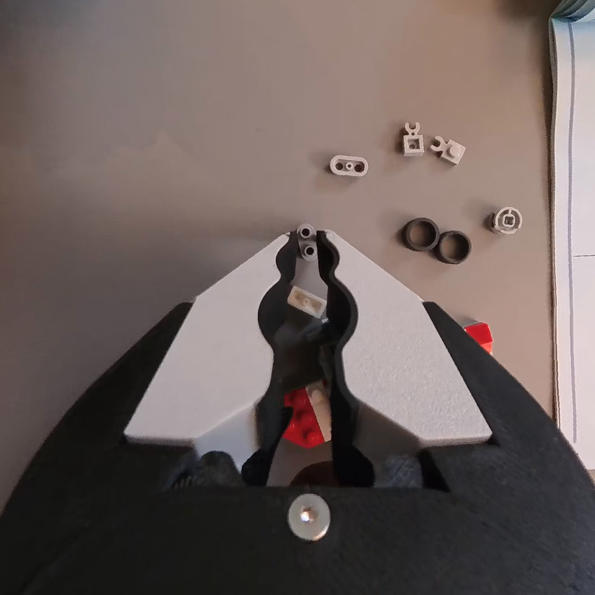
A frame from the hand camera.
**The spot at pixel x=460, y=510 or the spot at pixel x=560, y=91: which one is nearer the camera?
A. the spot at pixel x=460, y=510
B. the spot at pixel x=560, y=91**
A.

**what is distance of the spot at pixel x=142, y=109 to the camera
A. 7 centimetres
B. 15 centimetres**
B.

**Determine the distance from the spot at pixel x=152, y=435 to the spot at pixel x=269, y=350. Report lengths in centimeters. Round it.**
3 centimetres.

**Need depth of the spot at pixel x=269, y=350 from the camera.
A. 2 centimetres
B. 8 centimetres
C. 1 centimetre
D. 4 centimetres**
B.

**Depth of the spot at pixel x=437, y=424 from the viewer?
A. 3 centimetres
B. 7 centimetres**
B.

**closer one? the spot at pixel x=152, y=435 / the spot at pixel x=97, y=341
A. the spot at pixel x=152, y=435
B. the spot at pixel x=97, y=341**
A.

